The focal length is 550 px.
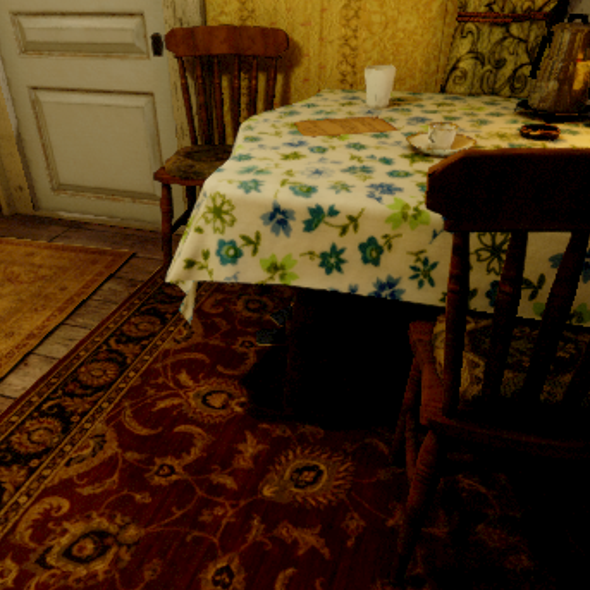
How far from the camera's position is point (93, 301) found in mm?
2597

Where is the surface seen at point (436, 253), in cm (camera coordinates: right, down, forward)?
(33, -9, 133)

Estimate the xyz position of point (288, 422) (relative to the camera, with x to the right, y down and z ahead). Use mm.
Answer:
(-28, 446, 1890)

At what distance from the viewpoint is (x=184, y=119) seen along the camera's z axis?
114 inches

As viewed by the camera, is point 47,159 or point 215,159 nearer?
point 215,159

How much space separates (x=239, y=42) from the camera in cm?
250

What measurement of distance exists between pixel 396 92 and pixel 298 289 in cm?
118

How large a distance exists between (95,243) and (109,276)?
443mm

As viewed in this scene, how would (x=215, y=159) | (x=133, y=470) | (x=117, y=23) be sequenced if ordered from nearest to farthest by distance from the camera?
(x=133, y=470), (x=215, y=159), (x=117, y=23)

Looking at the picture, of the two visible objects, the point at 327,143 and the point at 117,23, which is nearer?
the point at 327,143

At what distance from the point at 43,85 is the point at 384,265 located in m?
2.62

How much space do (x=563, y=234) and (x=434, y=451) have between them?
547 mm

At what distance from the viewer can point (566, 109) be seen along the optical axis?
6.28ft

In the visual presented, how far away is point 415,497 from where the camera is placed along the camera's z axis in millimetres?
1239

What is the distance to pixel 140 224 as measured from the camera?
3328mm

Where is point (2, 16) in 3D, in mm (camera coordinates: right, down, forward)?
(-1586, -1497, 2971)

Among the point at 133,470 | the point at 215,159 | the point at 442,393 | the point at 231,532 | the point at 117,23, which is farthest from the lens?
the point at 117,23

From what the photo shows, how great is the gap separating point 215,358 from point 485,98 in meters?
1.48

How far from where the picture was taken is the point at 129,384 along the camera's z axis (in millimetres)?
2051

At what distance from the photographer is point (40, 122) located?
325 centimetres

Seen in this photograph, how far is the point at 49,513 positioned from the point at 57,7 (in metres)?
2.55

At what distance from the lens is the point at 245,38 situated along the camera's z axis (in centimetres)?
249

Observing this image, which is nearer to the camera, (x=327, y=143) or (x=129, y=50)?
(x=327, y=143)
